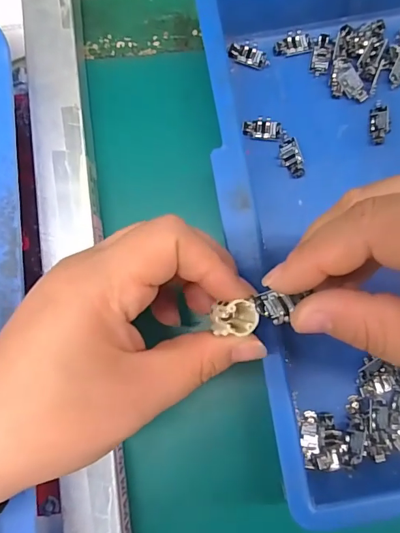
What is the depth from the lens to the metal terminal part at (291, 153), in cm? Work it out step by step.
Edges: (283, 132), (298, 178)
Physical size parallel to the image plane ~ 2.9 cm
Apparent size = sqrt((298 - 283)**2 + (178 - 132)**2) = 48 px
Focal length ~ 430 px
Depth = focal length * physical size / apparent size = 430 * 2.9 / 48 = 26.0 cm
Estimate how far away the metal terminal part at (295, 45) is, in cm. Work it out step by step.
Edges: (273, 50), (312, 42)
Physical size parallel to the image plane ~ 2.5 cm
Apparent size = sqrt((312 - 273)**2 + (50 - 42)**2) = 40 px
Depth = focal length * physical size / apparent size = 430 * 2.5 / 40 = 26.9 cm
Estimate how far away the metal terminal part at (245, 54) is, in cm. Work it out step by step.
Edges: (227, 48), (268, 62)
Physical size parallel to the image plane ~ 2.7 cm
Apparent size = sqrt((268 - 227)**2 + (62 - 48)**2) = 43 px
Depth = focal length * physical size / apparent size = 430 * 2.7 / 43 = 27.0 cm
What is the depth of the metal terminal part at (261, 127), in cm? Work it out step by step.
Edges: (242, 129), (286, 133)
Physical size parallel to the image plane ~ 2.7 cm
Apparent size = sqrt((286 - 242)**2 + (133 - 129)**2) = 44 px
Depth = focal length * physical size / apparent size = 430 * 2.7 / 44 = 26.4 cm
